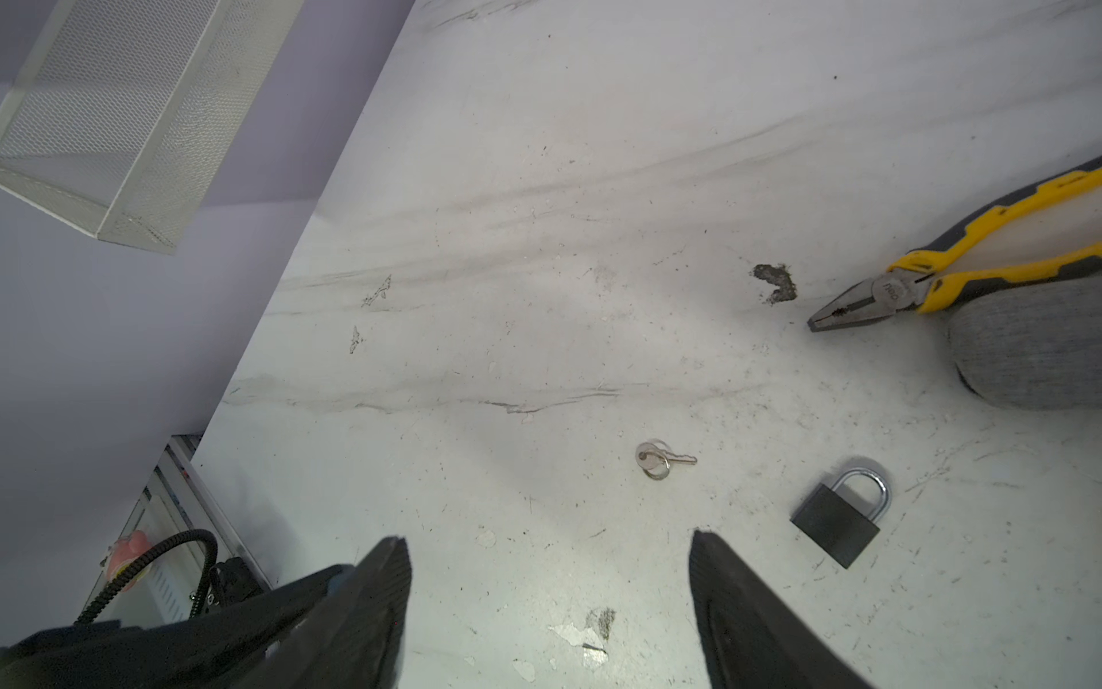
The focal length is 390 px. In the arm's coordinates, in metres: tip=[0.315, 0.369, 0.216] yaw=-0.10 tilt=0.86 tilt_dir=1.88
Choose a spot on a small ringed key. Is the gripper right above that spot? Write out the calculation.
Small ringed key: pixel (659, 461)
Going straight down, the gripper lands at: (661, 494)
Gap right in the image ≈ 0.001 m
Gap up in the image ≈ 0.020 m
Image right, in the arm's axes = (cos(yaw), sin(yaw)) = (cos(-0.10), sin(-0.10)) = (0.995, -0.100)
Image up, in the arm's axes = (-sin(yaw), cos(yaw)) = (0.100, 0.995)
Move = gap right × image right + gap up × image up = 0.001 × (0.995, -0.100) + 0.020 × (0.100, 0.995) = (0.003, 0.020) m
Target = tip + move = (0.315, 0.369) + (0.003, 0.020) = (0.318, 0.389) m
Distance to move = √(0.003² + 0.020²) = 0.02022 m
Lined up (within 0.02 m)? 0.02022 ≥ 0.02, so no
